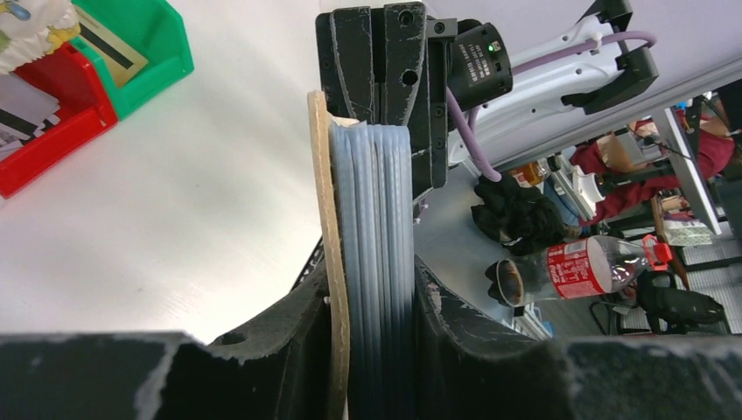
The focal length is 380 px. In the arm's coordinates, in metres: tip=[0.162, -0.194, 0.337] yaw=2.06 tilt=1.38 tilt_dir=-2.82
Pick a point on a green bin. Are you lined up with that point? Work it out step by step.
Green bin: pixel (145, 22)
Where the gripper would land if lowered straight down: (158, 335)
Offset right in the image ~ -0.095 m
Offset up in the image ~ 0.327 m
Image right, in the arm's axes = (cos(yaw), sin(yaw)) = (cos(2.06), sin(2.06)) = (-0.470, 0.883)
Image up, in the arm's axes = (-sin(yaw), cos(yaw)) = (-0.883, -0.470)
Move = offset right * image right + offset up * image up = -0.095 * (-0.470, 0.883) + 0.327 * (-0.883, -0.470) = (-0.244, -0.238) m
Target = tip + move = (0.162, -0.194) + (-0.244, -0.238) = (-0.082, -0.432) m
Distance to move = sqrt((-0.244)**2 + (-0.238)**2) = 0.341 m
Lined up (within 0.02 m)? 0.341 >= 0.02, so no
